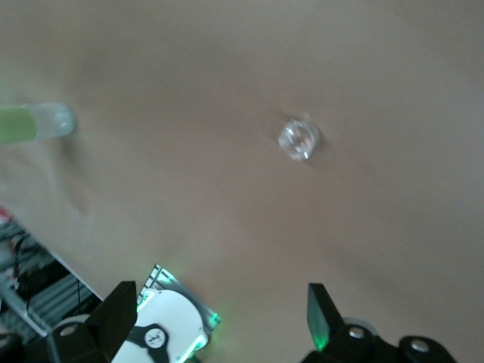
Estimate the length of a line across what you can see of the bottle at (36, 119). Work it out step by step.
Real size ≈ 7.1 cm
Endpoints: (35, 104), (38, 139)
Apparent size = √((38 − 35)² + (139 − 104)²) = 35 px
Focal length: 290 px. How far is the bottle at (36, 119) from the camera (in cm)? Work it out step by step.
Depth = focal length × real size / apparent size = 290 × 7.1 / 35 = 58.8 cm
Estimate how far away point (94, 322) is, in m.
0.114
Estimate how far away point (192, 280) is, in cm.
65.1
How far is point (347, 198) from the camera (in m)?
0.456
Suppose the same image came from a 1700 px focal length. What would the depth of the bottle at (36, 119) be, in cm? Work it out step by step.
Depth = focal length × real size / apparent size = 1700 × 7.1 / 35 = 344.9 cm
